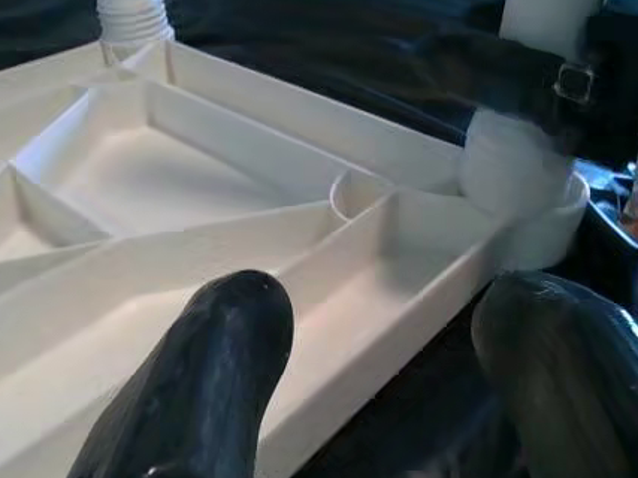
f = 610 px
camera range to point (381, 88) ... 40.1 centimetres
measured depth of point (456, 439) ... 20.1 centimetres
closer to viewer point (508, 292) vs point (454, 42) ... Point (508, 292)
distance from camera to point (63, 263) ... 23.3 centimetres
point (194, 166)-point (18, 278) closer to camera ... Point (18, 278)
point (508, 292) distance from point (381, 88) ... 32.6 centimetres
